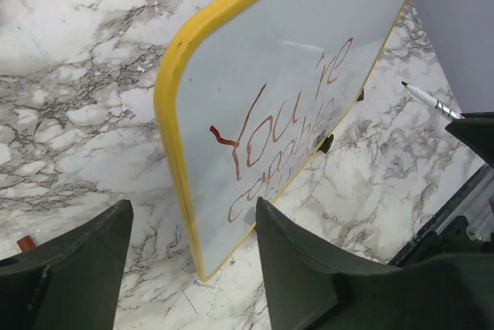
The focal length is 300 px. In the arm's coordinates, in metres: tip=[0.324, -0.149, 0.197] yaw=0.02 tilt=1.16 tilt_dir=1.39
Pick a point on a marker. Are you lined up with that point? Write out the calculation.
Marker: at (449, 113)
Spot straight below the gripper: (184, 208)
Error right in the picture: about 0.310 m
Error up in the picture: about 0.116 m
Picture right, in the arm's axes = (cos(yaw), sin(yaw)) = (cos(0.02), sin(0.02)) = (1.000, 0.020)
Picture up, in the arm's axes = (-sin(yaw), cos(yaw)) = (-0.020, 1.000)
Move = error right * picture right + error up * picture up = 0.310 * (1.000, 0.020) + 0.116 * (-0.020, 1.000) = (0.308, 0.122) m
Goal = tip + move = (0.324, -0.149) + (0.308, 0.122) = (0.632, -0.027) m
Distance to move = sqrt(0.308^2 + 0.122^2) = 0.331 m
Lined up (within 0.02 m)? 0.331 >= 0.02, so no
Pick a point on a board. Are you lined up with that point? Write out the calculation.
Board: at (267, 64)
Spot straight below the gripper: (184, 208)
Error right in the picture: about 0.025 m
Error up in the picture: about 0.066 m
Picture right, in the arm's axes = (cos(yaw), sin(yaw)) = (cos(0.02), sin(0.02)) = (1.000, 0.020)
Picture up, in the arm's axes = (-sin(yaw), cos(yaw)) = (-0.020, 1.000)
Move = error right * picture right + error up * picture up = 0.025 * (1.000, 0.020) + 0.066 * (-0.020, 1.000) = (0.024, 0.067) m
Goal = tip + move = (0.324, -0.149) + (0.024, 0.067) = (0.348, -0.082) m
Distance to move = sqrt(0.024^2 + 0.067^2) = 0.071 m
Lined up (within 0.02 m)? 0.071 >= 0.02, so no
